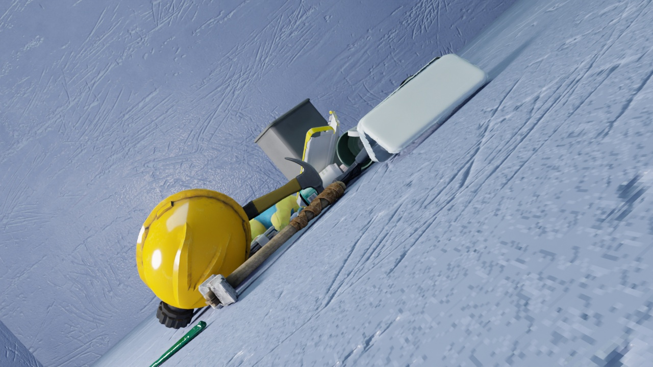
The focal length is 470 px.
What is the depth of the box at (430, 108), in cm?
74.9
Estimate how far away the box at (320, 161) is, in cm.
100.4
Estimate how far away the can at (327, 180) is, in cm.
97.3
